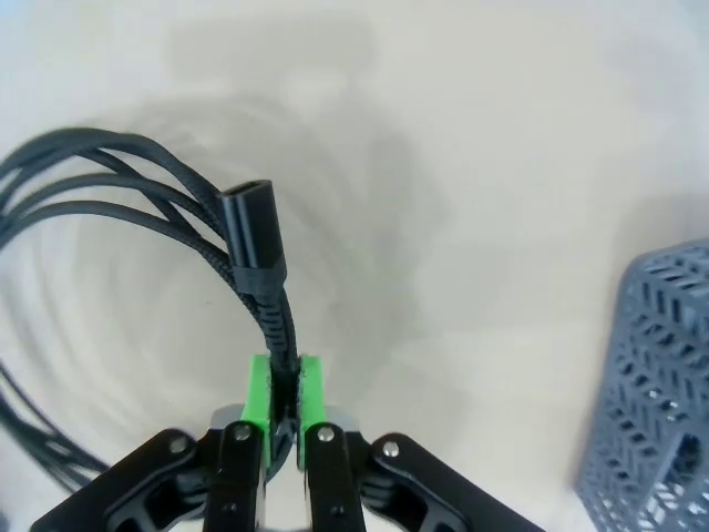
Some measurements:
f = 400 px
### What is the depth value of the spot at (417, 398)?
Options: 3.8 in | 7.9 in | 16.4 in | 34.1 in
7.9 in

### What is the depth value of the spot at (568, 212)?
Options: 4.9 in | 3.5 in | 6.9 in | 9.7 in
6.9 in

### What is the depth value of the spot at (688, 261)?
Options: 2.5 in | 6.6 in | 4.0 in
6.6 in

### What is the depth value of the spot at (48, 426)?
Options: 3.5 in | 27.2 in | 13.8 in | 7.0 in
7.0 in

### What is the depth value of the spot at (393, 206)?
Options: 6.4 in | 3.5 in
6.4 in

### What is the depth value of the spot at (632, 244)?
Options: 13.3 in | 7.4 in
7.4 in

